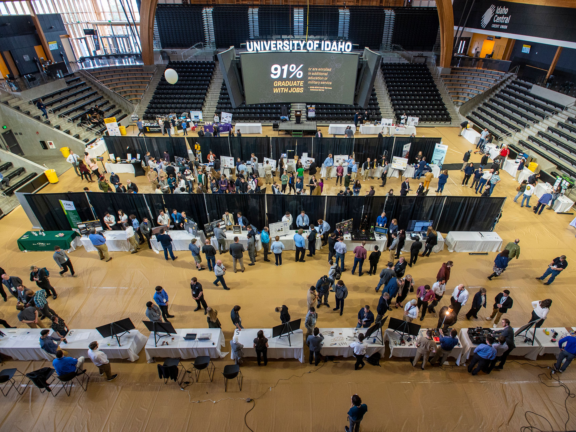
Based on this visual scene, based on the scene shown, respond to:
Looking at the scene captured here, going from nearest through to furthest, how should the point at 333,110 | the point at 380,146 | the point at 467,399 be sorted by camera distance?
1. the point at 467,399
2. the point at 380,146
3. the point at 333,110

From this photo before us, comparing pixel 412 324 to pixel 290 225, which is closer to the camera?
pixel 412 324

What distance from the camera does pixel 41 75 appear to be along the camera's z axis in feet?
77.1

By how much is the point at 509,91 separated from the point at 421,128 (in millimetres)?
7752

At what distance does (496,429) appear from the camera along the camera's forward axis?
6147 mm

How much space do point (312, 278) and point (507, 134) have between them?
1929cm

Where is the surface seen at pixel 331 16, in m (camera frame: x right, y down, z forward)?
(4.24, -19.35, 28.99)

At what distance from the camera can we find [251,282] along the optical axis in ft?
33.2

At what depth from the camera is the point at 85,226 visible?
1166 centimetres

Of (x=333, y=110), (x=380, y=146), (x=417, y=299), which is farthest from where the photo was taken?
(x=333, y=110)

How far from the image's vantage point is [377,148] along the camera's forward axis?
16943 mm

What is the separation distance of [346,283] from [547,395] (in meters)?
5.52

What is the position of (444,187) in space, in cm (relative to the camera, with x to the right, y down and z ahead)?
(839, -151, 1570)

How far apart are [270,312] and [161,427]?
366 cm

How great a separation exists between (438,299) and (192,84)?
27.2m

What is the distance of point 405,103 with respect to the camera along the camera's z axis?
25721 mm

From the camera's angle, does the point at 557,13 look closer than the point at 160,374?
No

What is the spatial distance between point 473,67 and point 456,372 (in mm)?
30360

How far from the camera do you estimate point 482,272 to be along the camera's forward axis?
33.9ft

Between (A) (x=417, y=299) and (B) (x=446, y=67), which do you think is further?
(B) (x=446, y=67)

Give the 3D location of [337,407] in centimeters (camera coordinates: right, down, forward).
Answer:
(110, 423, 662)

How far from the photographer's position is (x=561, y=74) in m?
21.9

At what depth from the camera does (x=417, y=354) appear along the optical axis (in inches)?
281
